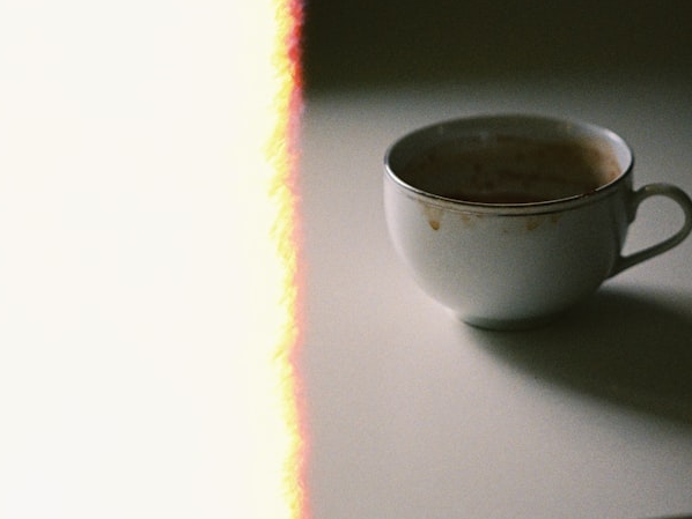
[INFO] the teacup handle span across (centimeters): 2.3
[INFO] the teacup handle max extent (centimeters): 4.1
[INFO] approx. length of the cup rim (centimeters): 9.0
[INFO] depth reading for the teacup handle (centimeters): 71.6
